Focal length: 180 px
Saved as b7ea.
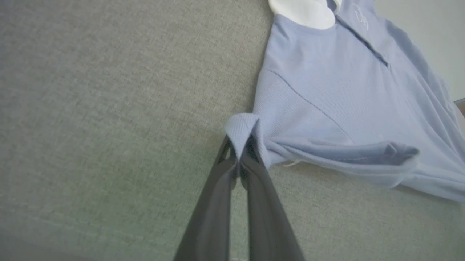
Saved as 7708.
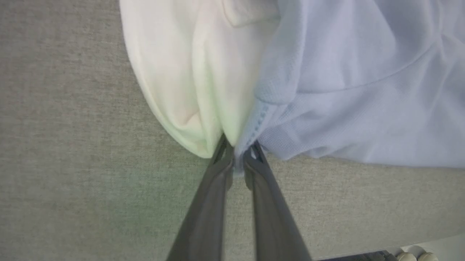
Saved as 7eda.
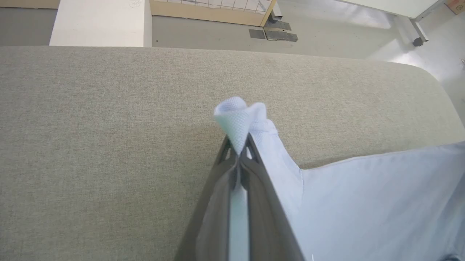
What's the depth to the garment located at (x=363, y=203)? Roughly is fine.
229 mm

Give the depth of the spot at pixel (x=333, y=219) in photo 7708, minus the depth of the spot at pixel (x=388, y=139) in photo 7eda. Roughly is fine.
-153 mm

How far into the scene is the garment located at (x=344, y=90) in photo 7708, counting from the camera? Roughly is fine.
115 mm

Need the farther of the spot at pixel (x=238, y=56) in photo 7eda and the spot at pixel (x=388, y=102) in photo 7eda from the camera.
The spot at pixel (x=388, y=102) in photo 7eda

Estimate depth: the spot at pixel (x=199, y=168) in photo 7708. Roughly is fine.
110 mm

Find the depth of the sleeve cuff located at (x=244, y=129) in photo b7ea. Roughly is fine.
94 mm

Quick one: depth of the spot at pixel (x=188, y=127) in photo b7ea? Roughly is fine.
119 mm

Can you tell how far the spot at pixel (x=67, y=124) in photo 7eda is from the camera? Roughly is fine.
174 mm

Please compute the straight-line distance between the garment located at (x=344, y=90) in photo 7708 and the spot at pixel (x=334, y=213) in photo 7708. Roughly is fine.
92 mm

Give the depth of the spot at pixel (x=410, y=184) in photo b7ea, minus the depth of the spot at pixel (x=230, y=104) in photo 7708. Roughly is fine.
94 mm

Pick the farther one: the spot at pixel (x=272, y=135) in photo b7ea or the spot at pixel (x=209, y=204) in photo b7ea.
The spot at pixel (x=272, y=135) in photo b7ea

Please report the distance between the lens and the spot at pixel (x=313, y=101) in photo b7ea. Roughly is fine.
168 mm

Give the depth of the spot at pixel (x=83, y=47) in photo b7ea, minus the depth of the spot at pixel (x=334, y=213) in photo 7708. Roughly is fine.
-27 mm

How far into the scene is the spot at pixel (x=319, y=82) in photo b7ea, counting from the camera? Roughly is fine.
178 mm

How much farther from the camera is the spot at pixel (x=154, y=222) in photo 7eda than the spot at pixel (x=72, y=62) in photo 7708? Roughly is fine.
73 mm

